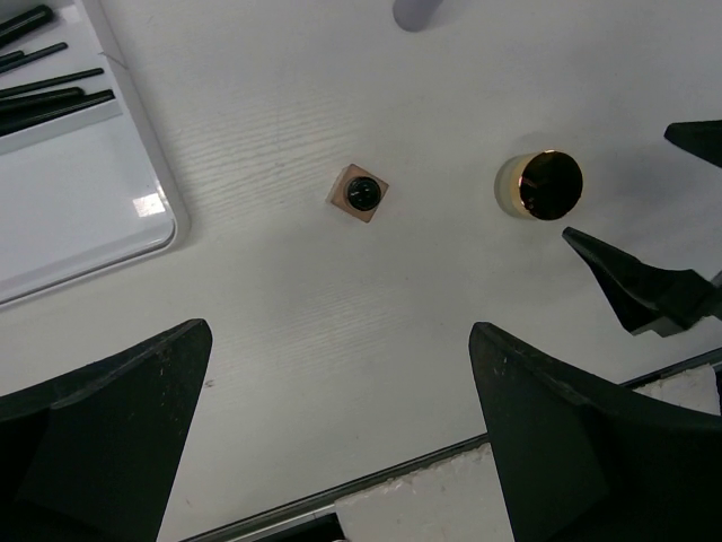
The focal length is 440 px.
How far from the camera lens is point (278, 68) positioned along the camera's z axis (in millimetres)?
344

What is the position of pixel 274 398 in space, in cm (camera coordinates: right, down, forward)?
(-7.3, 10.7, 39.3)

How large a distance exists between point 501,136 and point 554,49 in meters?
0.084

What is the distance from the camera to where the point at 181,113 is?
341mm

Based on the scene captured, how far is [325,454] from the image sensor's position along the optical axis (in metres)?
0.409

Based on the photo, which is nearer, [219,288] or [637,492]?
[637,492]

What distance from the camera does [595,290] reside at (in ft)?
1.358

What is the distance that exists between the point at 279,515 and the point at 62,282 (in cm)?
28.1

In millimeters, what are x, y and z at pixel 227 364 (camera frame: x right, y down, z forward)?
(-112, 74, 382)

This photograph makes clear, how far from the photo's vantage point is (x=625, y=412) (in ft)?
0.234

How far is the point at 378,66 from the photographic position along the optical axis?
13.91 inches

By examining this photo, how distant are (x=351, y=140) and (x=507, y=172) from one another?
131 mm

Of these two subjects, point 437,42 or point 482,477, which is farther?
point 482,477

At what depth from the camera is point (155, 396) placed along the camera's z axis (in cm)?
11.0

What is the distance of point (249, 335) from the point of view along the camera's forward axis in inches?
14.96

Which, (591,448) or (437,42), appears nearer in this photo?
(591,448)

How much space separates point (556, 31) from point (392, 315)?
27.8cm

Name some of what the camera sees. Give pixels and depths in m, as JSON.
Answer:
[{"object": "white tray", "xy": [79, 226], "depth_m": 0.343}, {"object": "square beige bottle", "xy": [361, 194], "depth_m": 0.278}]
